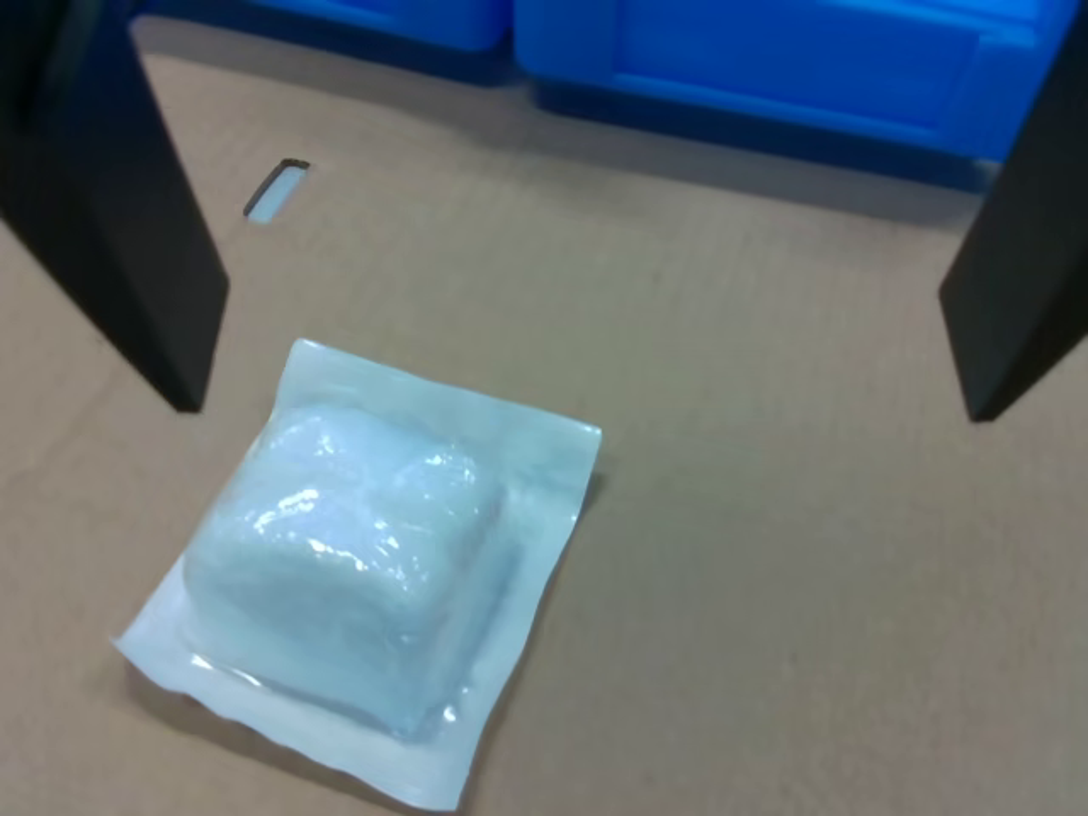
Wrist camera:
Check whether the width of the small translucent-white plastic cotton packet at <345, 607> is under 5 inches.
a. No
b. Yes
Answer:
b
